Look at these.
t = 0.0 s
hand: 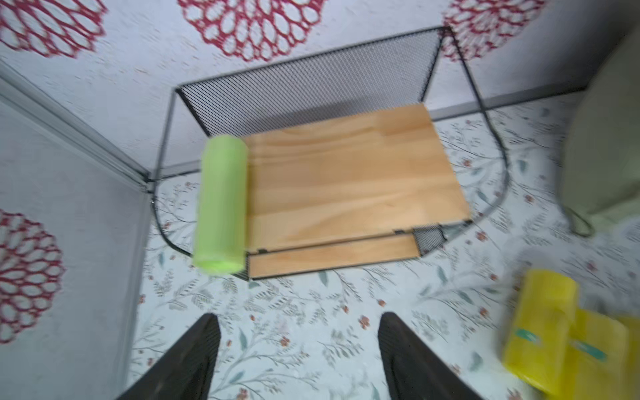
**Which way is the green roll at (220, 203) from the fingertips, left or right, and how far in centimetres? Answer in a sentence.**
The arm's lateral step to align the jaws with the green roll at (220, 203) is 7.9 centimeters to the left.

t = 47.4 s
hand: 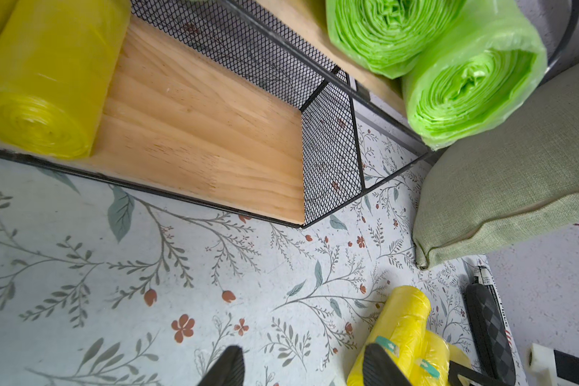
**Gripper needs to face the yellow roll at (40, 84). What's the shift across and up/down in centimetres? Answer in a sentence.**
The horizontal and vertical correction to target the yellow roll at (40, 84) is 13.9 centimeters to the left and 8.9 centimeters up.

